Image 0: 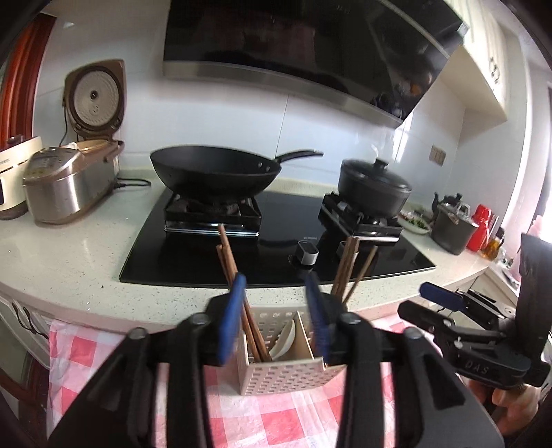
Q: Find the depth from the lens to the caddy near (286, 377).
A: Approx. 21.6 centimeters
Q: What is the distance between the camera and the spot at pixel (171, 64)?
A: Approx. 43.7 centimeters
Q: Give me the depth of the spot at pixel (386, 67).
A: Approx. 48.0 centimeters
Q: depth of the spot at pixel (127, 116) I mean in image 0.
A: Approx. 55.1 centimeters
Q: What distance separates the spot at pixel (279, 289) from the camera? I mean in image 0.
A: Approx. 35.2 centimeters
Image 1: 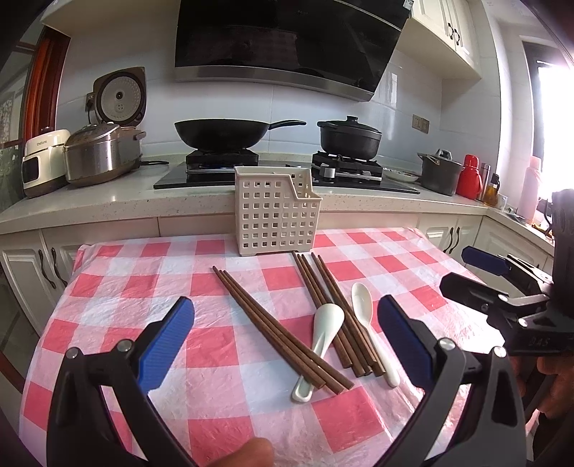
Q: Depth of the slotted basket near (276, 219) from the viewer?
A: Approx. 36.5 centimeters
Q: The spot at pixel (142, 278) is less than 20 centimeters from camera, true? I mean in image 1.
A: Nope
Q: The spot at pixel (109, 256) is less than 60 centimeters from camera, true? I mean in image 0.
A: Yep
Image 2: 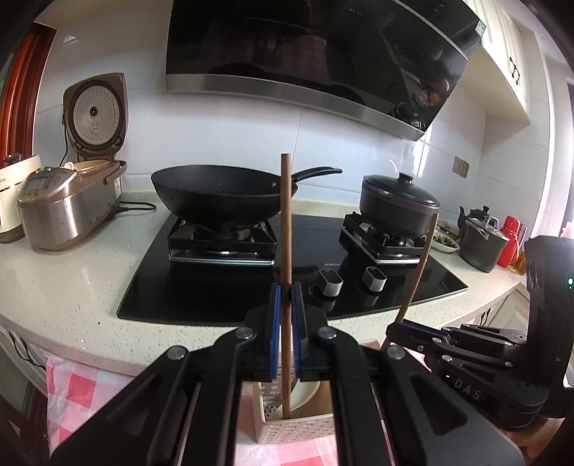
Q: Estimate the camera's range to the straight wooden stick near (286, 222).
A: Approx. 12.6 centimeters
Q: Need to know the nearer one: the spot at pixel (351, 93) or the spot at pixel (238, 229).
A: The spot at pixel (238, 229)
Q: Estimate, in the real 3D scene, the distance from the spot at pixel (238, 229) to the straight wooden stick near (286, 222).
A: Approx. 30.8 centimeters
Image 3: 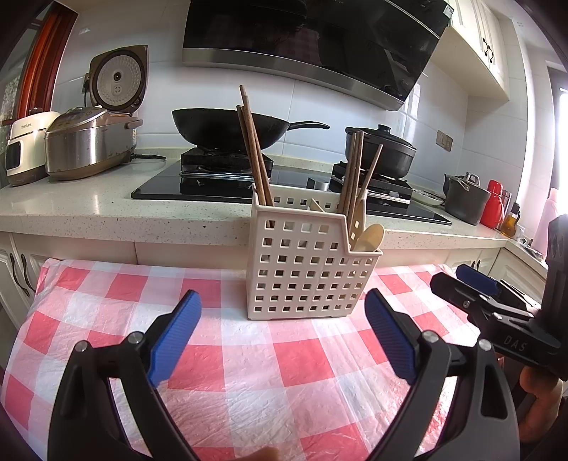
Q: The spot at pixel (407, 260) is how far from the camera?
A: Approx. 42.8 centimeters
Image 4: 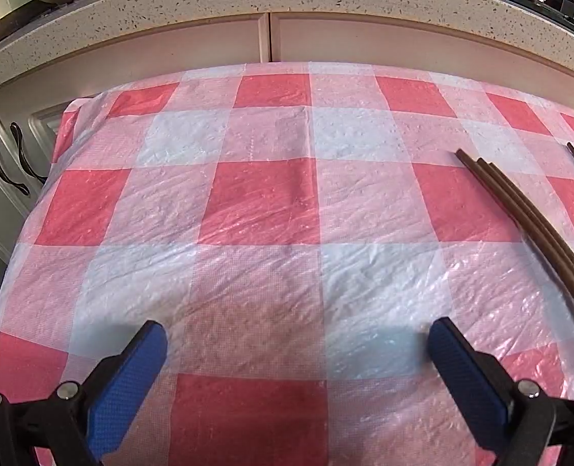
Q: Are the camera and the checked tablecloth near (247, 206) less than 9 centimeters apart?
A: Nope
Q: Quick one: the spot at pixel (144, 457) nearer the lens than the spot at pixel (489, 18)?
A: Yep
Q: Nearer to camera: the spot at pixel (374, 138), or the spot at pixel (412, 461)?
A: The spot at pixel (412, 461)
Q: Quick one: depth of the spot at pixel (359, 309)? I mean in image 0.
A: Approx. 34.0 centimeters
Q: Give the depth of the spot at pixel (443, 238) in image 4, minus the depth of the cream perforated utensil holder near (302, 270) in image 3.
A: -8.7 centimeters
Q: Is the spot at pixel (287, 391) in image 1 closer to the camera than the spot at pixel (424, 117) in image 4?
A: Yep
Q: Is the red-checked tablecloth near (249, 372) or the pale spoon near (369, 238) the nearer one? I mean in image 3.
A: The red-checked tablecloth
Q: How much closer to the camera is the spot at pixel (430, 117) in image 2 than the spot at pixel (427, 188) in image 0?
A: 46.7 centimeters
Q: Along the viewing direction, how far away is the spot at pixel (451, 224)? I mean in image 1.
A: Approx. 72.0 centimeters
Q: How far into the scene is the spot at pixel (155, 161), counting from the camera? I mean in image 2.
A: Approx. 62.1 centimeters
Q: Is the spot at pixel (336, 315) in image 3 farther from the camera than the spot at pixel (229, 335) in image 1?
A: Yep
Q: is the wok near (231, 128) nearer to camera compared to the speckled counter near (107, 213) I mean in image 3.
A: Nope
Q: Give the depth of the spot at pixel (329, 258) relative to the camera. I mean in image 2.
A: Approx. 50.8 centimeters
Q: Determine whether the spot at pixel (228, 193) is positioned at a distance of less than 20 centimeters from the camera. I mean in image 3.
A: Nope
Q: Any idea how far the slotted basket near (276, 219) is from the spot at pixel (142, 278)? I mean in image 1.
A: Approx. 24.5 centimeters
